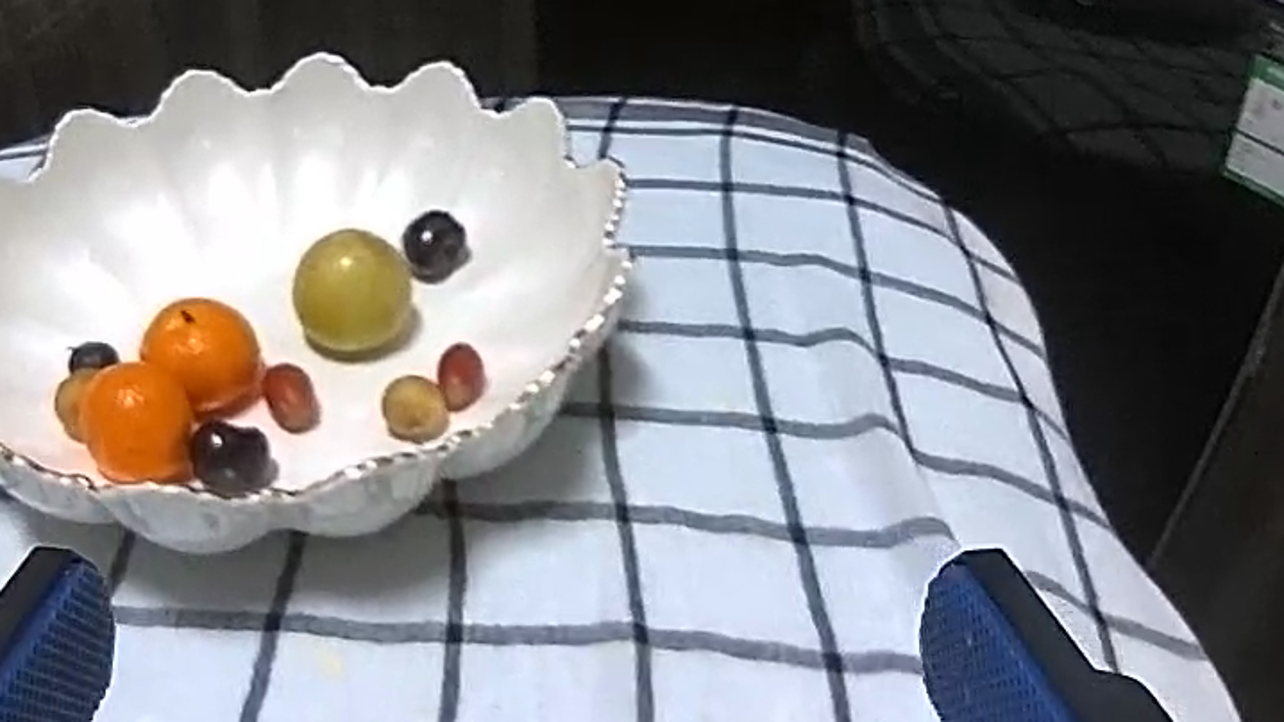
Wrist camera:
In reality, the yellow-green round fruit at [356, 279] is 1.8 inches wide.
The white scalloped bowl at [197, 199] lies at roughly 19.9 inches from the camera.
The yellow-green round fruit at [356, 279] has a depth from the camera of 16.6 inches.
